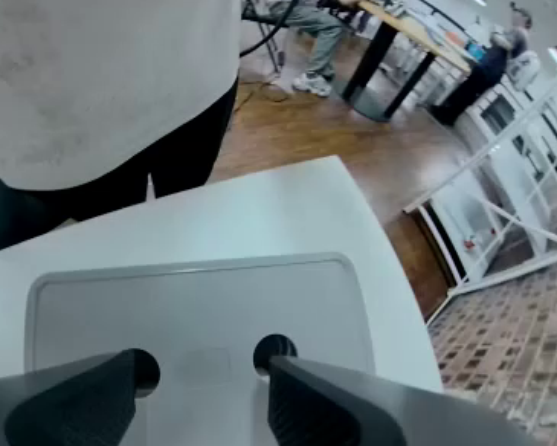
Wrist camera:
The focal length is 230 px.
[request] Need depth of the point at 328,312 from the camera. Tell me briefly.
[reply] 0.223 meters from the camera.
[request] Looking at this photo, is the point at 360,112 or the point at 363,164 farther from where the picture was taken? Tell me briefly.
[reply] The point at 360,112 is further.
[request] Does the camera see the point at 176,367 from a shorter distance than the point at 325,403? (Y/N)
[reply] N
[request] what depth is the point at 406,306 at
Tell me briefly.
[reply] Its depth is about 0.254 meters.
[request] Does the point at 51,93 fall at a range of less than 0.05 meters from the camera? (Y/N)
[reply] N
